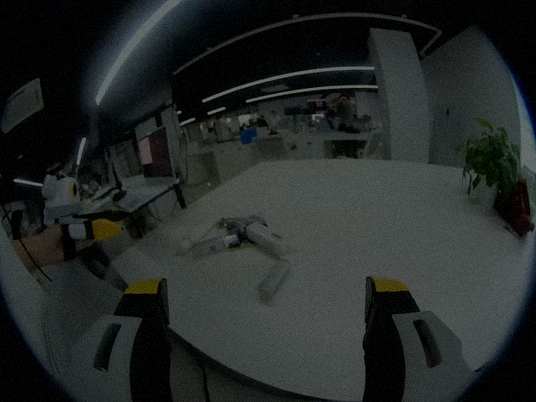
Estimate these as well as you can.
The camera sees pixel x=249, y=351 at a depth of 19.3 cm.
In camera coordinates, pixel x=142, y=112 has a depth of 53.3 cm.
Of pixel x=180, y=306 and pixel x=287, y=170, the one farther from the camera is pixel x=287, y=170.
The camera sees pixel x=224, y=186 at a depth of 94.0 cm.
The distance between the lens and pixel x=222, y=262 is 39.7 cm.
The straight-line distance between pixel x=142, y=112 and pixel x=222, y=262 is 66.5 cm.
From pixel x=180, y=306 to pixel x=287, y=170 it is 89.2 cm.
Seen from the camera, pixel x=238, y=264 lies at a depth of 38.4 cm.
